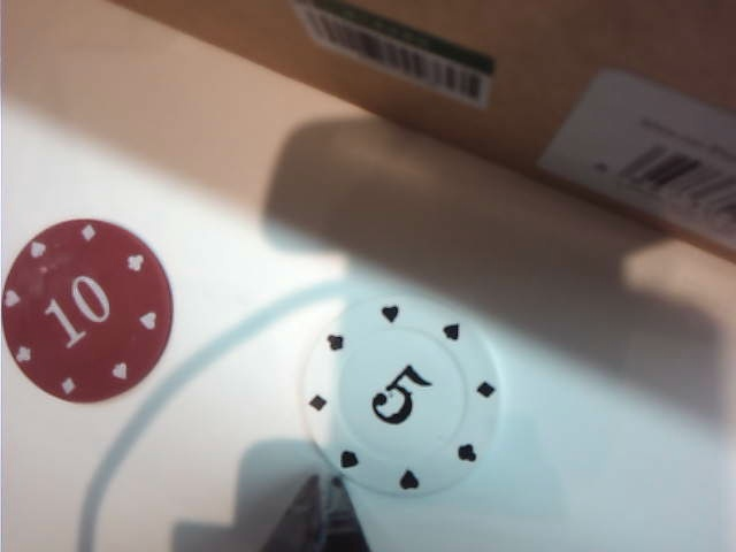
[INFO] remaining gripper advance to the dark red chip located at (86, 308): 3 cm.
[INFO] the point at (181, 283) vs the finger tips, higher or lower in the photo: Higher.
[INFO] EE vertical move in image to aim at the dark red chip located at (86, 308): Up.
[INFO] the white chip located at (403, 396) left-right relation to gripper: Right.
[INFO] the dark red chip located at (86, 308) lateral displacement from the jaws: Left: 5 cm.
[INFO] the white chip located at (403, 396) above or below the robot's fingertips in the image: Above.
